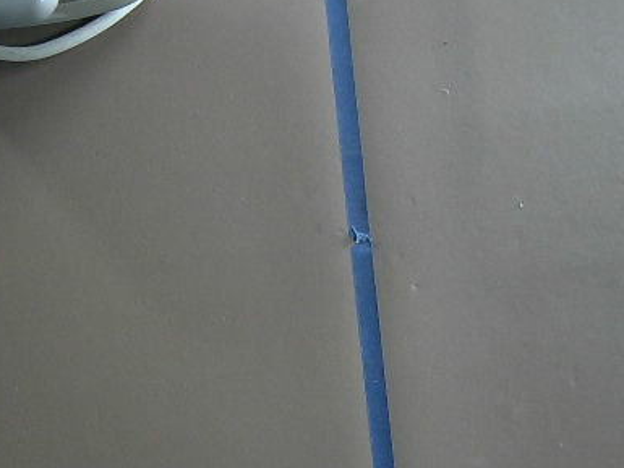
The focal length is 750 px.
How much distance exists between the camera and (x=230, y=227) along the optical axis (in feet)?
1.17

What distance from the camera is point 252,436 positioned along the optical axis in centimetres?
35.5

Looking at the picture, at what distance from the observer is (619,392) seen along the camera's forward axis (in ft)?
1.22

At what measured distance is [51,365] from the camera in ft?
1.14

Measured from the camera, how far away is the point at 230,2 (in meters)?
0.35

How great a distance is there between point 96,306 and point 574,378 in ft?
0.75

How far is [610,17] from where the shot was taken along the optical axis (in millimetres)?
371

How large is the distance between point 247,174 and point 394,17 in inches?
4.00

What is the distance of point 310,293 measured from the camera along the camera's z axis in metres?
0.36

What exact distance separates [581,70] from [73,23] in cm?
23.9

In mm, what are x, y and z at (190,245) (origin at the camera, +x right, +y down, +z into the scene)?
(-58, 5, 353)

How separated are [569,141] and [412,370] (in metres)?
0.13

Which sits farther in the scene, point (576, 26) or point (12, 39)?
point (576, 26)

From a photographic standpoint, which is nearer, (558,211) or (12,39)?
(12,39)

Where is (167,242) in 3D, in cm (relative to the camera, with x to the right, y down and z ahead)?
(-6.8, 0.4, 35.2)

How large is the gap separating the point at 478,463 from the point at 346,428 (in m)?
0.07

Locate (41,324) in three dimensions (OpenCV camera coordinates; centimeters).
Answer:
(-12.8, 4.3, 34.7)

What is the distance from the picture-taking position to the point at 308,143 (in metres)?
0.36

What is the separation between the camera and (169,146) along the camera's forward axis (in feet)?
1.16

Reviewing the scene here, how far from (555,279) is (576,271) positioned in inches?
0.42
